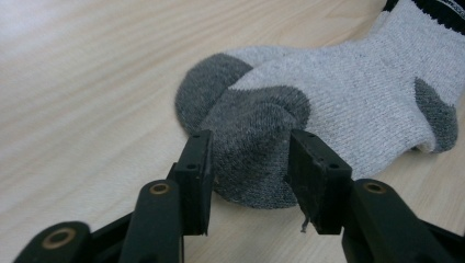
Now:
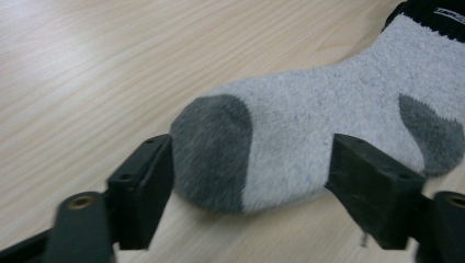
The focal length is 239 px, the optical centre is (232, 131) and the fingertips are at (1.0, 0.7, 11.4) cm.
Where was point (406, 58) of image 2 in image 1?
[416, 42]
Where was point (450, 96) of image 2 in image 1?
[451, 83]
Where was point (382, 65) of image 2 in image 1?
[398, 47]
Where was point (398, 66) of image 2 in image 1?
[411, 49]
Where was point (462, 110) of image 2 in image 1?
[458, 96]
